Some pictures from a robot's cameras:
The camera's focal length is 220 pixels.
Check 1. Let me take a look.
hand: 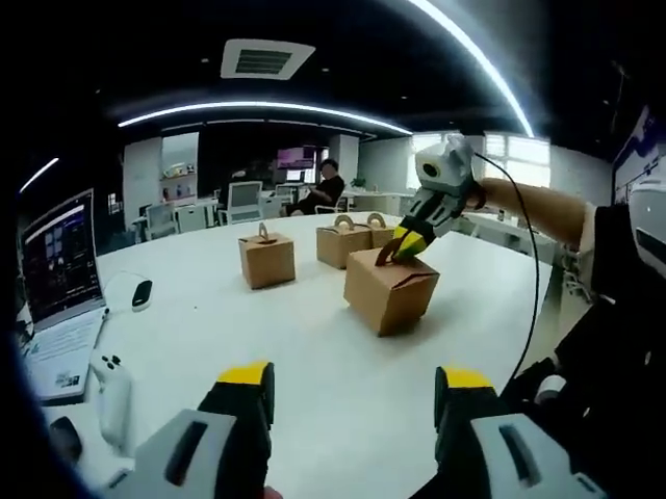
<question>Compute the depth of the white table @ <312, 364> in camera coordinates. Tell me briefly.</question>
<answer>23.8 cm or so.</answer>
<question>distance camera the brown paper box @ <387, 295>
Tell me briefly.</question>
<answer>About 26.0 cm.</answer>
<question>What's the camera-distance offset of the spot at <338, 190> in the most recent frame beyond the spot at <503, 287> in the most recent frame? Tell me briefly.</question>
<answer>215.0 cm, approximately.</answer>
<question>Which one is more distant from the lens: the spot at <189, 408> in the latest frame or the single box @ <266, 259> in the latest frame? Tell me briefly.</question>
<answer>Probably the single box @ <266, 259> in the latest frame.</answer>
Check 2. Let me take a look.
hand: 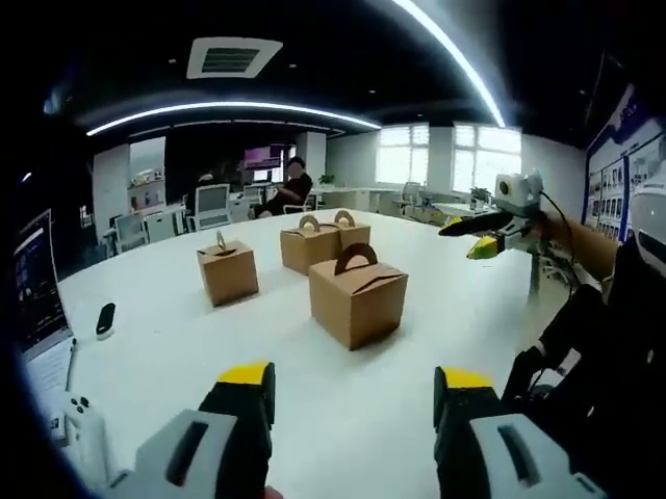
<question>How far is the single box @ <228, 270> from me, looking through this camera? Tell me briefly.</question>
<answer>Roughly 33.1 cm from the viewpoint.</answer>
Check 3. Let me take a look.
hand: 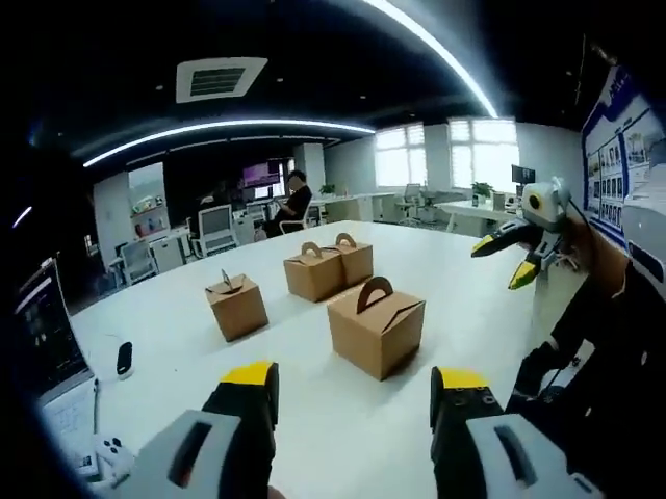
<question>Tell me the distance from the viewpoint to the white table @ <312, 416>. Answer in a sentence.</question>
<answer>It's about 21.1 cm away.</answer>
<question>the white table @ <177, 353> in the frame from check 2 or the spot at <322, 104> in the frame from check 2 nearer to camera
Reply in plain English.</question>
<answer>Going with the white table @ <177, 353> in the frame from check 2.</answer>
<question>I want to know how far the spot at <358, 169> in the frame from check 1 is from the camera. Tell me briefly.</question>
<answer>Roughly 627.4 cm from the viewpoint.</answer>
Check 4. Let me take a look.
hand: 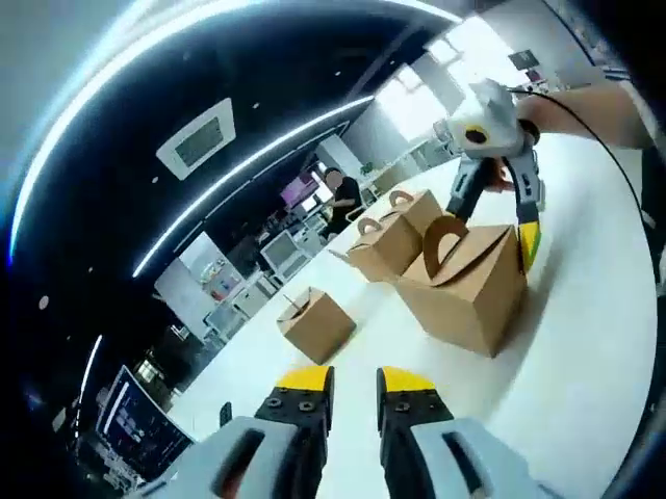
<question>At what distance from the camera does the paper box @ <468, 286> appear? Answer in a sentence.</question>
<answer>It's about 14.7 cm away.</answer>
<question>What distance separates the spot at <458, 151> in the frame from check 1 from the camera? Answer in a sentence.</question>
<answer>The camera is 23.6 cm from the spot at <458, 151> in the frame from check 1.</answer>
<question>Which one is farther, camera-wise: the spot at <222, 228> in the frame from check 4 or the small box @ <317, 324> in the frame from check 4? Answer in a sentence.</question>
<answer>The spot at <222, 228> in the frame from check 4 is further away.</answer>
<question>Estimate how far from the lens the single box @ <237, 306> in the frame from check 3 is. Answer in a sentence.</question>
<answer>I'd estimate 34.7 cm.</answer>
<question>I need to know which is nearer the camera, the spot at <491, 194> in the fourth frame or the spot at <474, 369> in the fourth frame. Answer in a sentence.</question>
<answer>It looks like the spot at <474, 369> in the fourth frame is nearer.</answer>
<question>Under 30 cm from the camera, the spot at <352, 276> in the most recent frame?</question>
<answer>No.</answer>
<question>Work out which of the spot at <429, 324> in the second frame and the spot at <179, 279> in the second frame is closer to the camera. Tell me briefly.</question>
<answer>The spot at <429, 324> in the second frame, I think.</answer>
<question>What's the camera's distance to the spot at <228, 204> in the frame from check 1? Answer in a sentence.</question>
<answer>It's about 224.3 cm away.</answer>
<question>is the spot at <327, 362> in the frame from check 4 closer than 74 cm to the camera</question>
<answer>Yes.</answer>
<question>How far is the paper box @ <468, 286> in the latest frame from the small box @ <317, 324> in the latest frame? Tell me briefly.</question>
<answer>Around 24.3 cm, point to point.</answer>
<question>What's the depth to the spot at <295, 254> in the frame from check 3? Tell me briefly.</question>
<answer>Approximately 81.8 cm.</answer>
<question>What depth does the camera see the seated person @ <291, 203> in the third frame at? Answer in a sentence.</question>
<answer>It's 252.3 cm away.</answer>
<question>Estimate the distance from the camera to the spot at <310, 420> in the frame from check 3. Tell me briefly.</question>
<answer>Approximately 20.6 cm.</answer>
